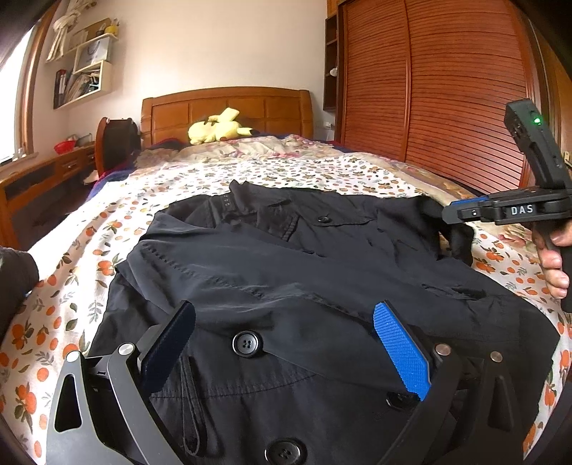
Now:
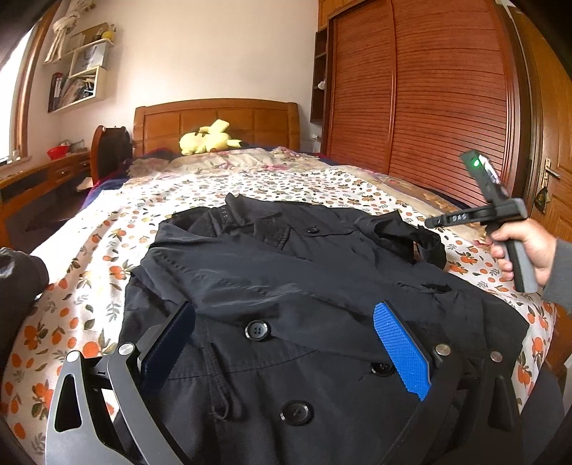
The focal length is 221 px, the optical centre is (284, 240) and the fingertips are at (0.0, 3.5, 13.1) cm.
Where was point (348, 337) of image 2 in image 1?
[360, 357]
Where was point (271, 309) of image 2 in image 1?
[265, 318]
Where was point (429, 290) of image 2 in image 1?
[461, 295]
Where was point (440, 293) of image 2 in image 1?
[473, 300]
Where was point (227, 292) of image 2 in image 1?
[216, 292]
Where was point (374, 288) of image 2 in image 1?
[394, 290]
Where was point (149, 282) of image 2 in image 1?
[132, 280]
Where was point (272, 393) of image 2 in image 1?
[257, 427]
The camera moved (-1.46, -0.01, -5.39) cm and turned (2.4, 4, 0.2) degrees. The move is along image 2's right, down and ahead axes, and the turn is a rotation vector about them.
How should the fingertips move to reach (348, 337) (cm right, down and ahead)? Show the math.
Match in image 1: (360, 357)
Lens distortion: too large to triangulate
Depth ~ 18.8 cm
Right of the camera ~ 6.1 cm
Down from the camera ~ 9.1 cm
From the fingertips = (right, down, depth) - fingertips = (6.1, 9.1, 18.8) - (0.0, 3.5, 13.1) = (6.1, 5.6, 5.7) cm
Is that point where the fingertips would close? no
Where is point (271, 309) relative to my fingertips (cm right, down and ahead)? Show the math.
Match in image 1: (265, 318)
Lens distortion: small
With the camera's turn undone = (265, 318) rotated by (-2.4, -4, -0.2) degrees = (249, 329)
Parallax in x = 249 - 271 = -22 px
Pixels from centre = 249 - 284 = -35 px
Depth = (focal length * move right - pixels from centre * move ahead) / parallax = (221 * (-1.46) - (-35) * (-5.39)) / (-22) = (-322.66 - 188.65) / (-22) = -511.31 / (-22) = 23.2 cm
Right of the camera ~ -1.4 cm
Down from the camera ~ 7.5 cm
From the fingertips = (right, down, depth) - fingertips = (-1.4, 7.5, 23.2) - (0.0, 3.5, 13.1) = (-1.4, 4.0, 10.1) cm
Is that point where the fingertips would close? no
